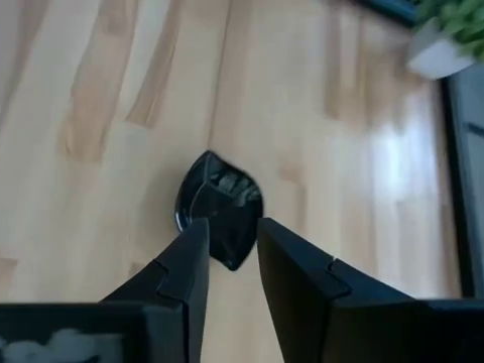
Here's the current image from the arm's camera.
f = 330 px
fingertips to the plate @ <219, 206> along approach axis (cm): 16.1
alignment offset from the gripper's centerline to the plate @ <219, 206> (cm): 0.2 left, then 6.6 down
